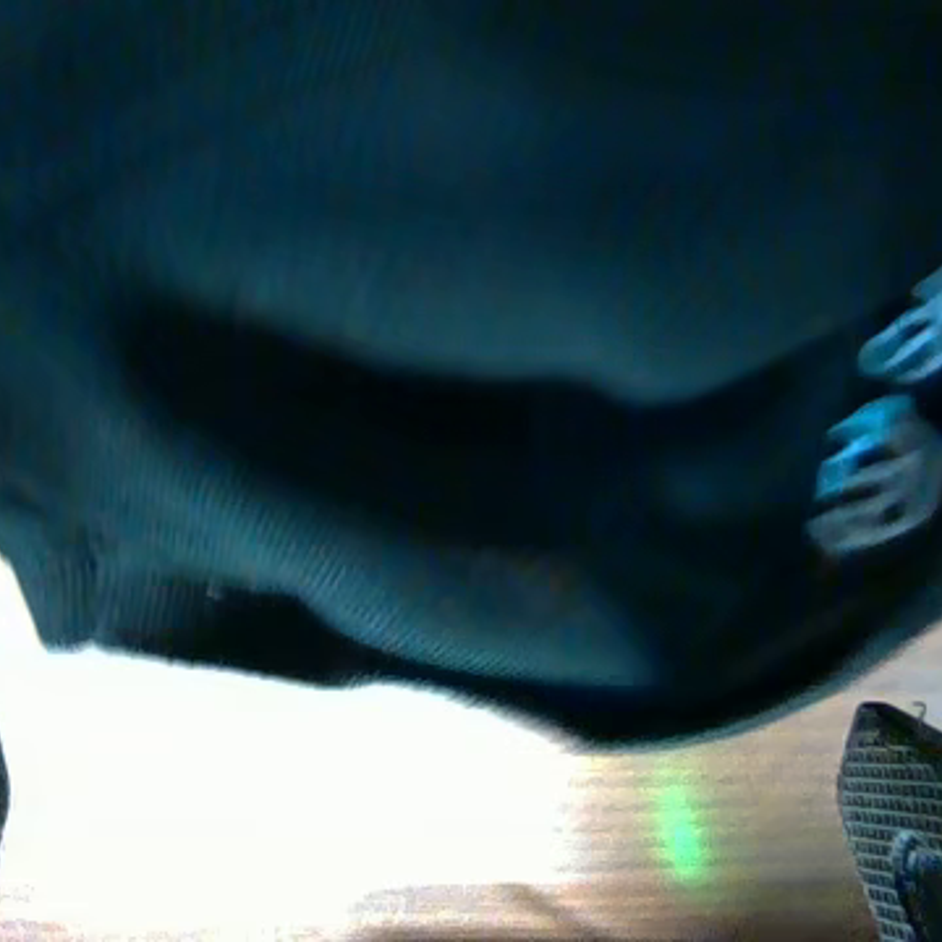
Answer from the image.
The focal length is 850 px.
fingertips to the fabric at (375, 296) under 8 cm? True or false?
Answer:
True.
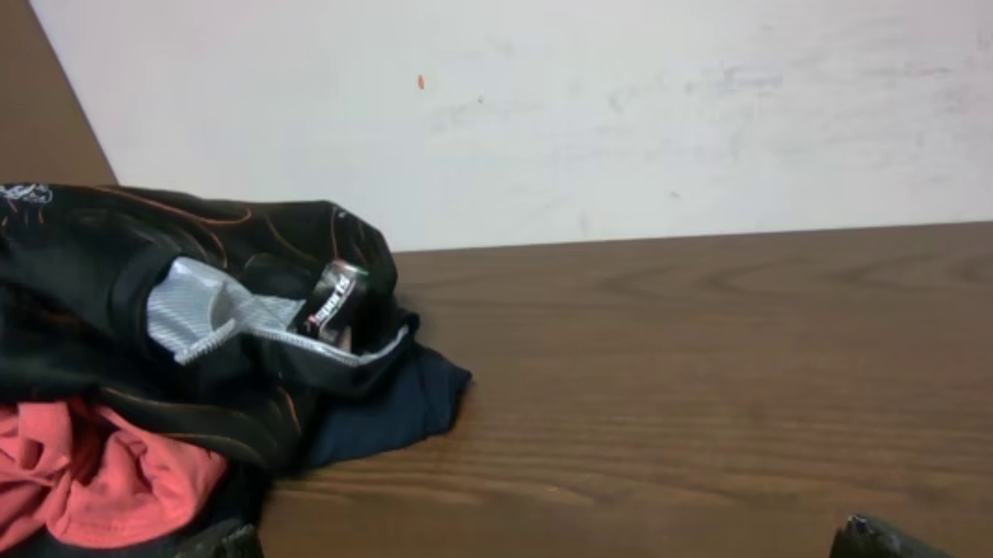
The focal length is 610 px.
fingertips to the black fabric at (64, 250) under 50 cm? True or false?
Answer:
True.
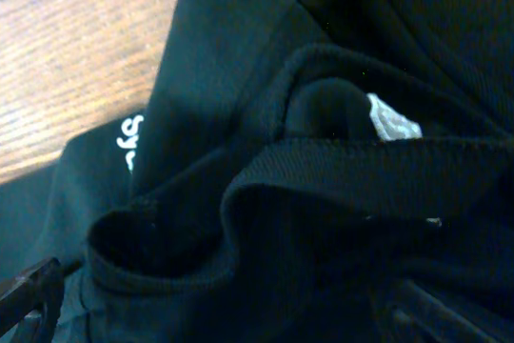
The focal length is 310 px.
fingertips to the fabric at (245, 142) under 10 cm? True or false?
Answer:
True.
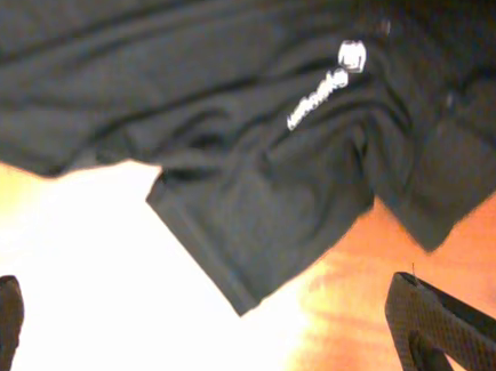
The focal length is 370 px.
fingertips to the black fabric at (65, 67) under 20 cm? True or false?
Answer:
False.
